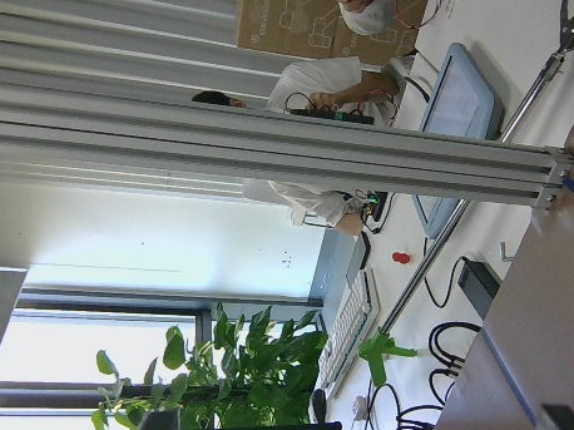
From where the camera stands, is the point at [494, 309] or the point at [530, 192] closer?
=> point at [530, 192]
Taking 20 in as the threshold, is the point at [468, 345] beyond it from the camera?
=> yep
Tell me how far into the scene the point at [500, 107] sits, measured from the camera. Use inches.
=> 34.5
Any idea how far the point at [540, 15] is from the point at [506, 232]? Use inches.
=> 12.4
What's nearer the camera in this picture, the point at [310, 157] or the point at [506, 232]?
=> point at [310, 157]
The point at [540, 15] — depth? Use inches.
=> 32.1
